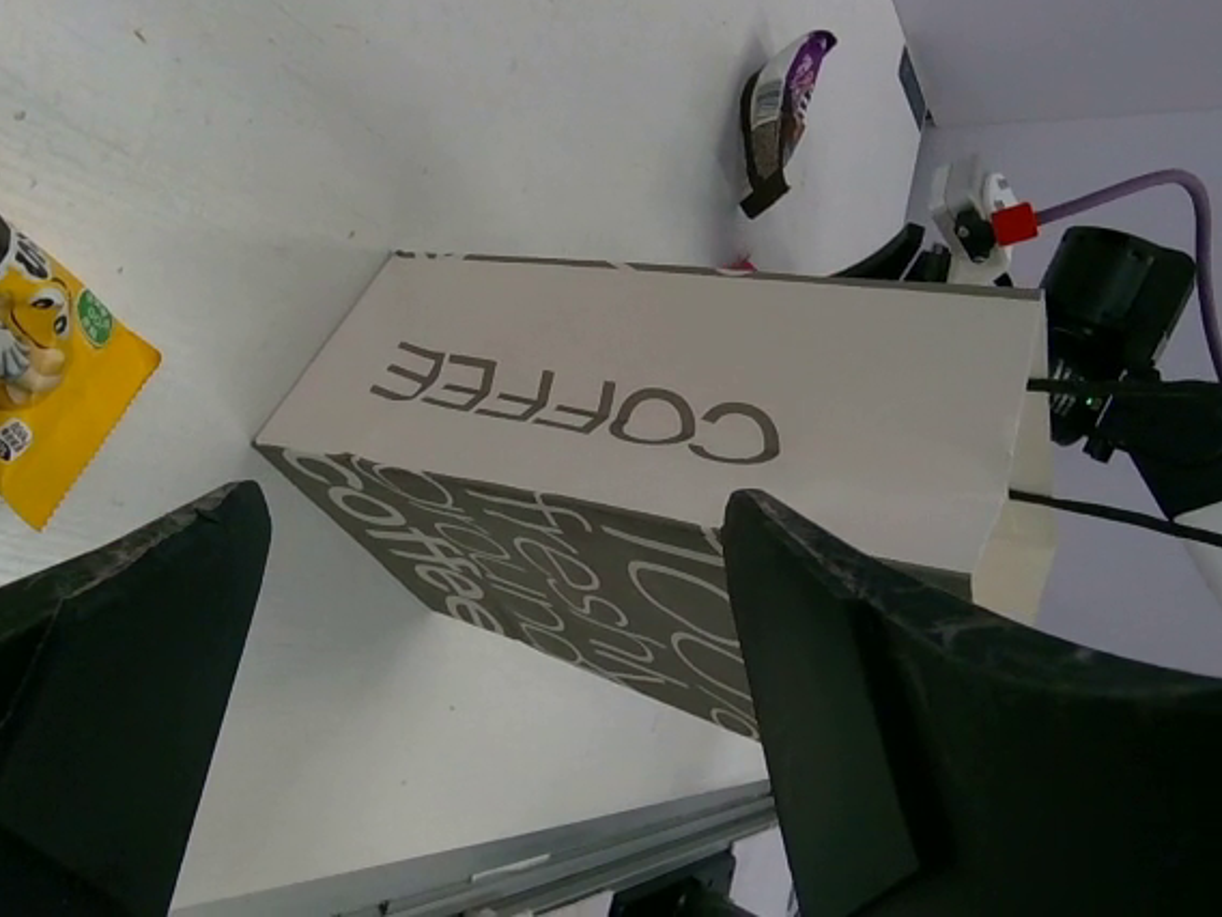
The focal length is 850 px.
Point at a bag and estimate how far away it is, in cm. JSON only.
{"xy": [530, 433], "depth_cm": 24.3}
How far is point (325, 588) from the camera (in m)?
0.324
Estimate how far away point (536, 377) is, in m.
0.258
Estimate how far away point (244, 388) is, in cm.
28.4
